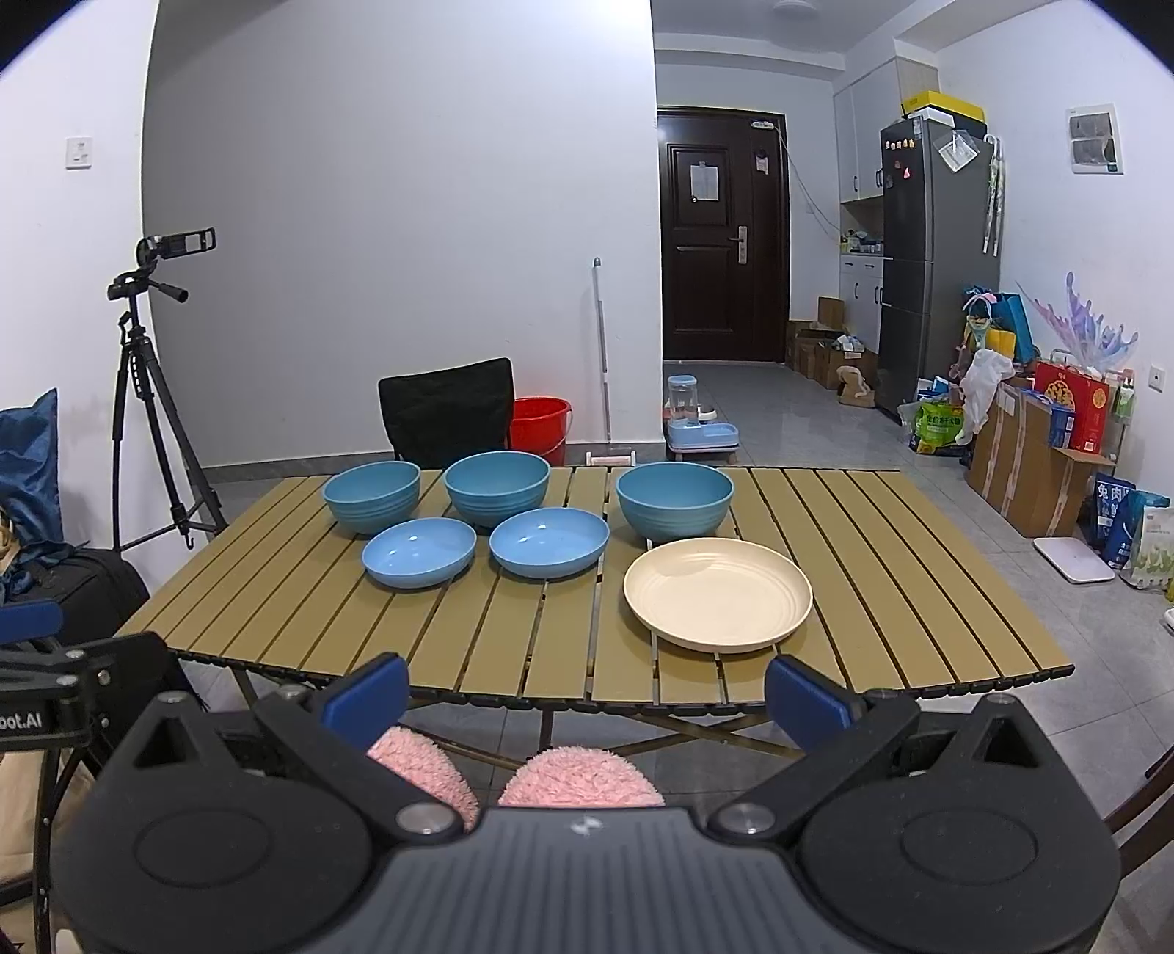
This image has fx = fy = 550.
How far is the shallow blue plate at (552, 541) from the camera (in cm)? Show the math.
Real size ≈ 13.9 cm
Opposite edges: (490, 546), (607, 540)
Apparent size = sqrt((607 - 490)^2 + (546 - 540)^2) = 117 px
Depth = focal length * real size / apparent size = 550 * 13.9 / 117 = 65.3 cm
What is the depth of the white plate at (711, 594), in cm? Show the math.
Real size ≈ 19.2 cm
Opposite edges: (625, 595), (811, 595)
Apparent size = 811 - 625 = 186 px
Depth = focal length * real size / apparent size = 550 * 19.2 / 186 = 56.8 cm
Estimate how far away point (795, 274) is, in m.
3.794
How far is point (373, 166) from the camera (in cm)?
169.9
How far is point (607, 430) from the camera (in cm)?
217.6
